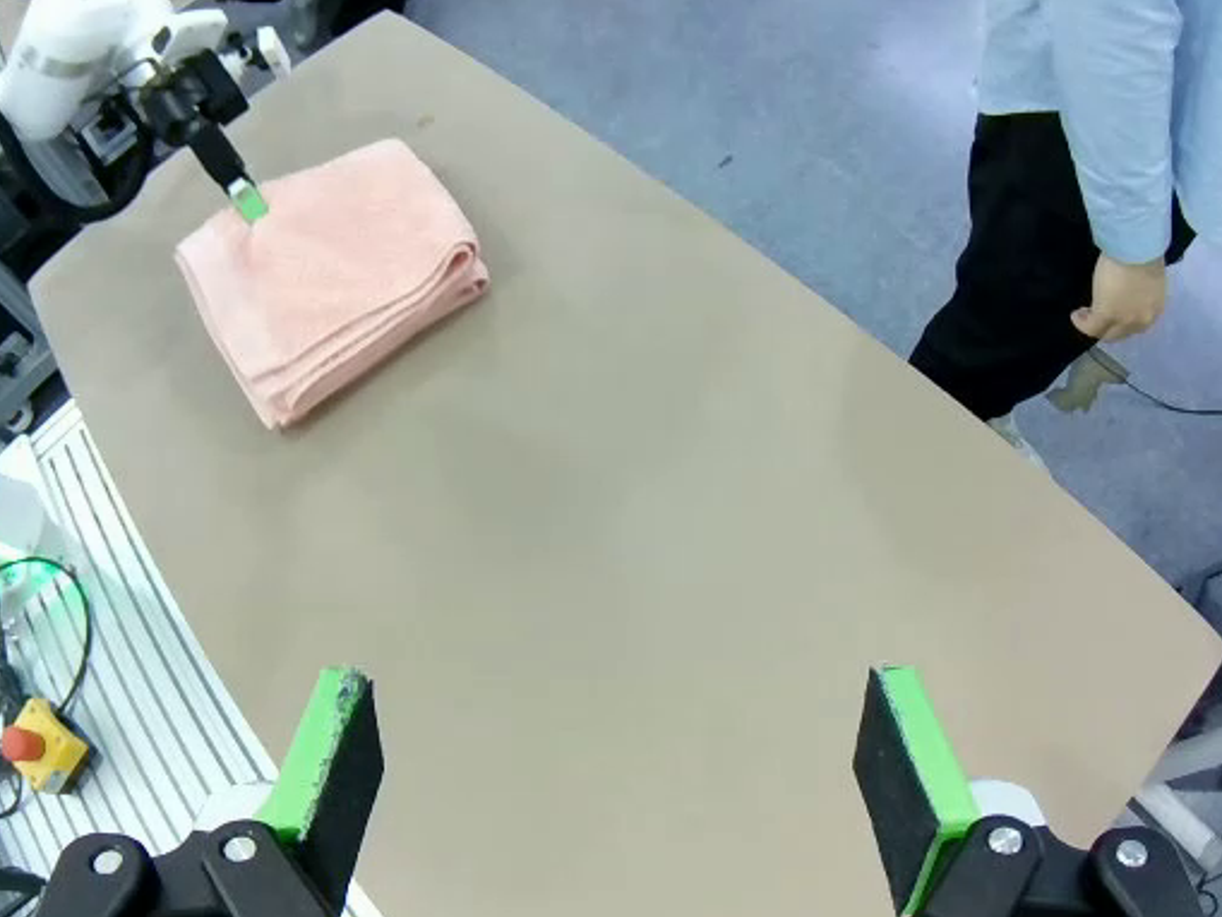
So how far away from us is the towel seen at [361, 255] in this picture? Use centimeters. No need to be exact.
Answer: Somewhere near 73 centimeters.
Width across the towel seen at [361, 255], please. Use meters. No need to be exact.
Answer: Something like 0.25 meters.
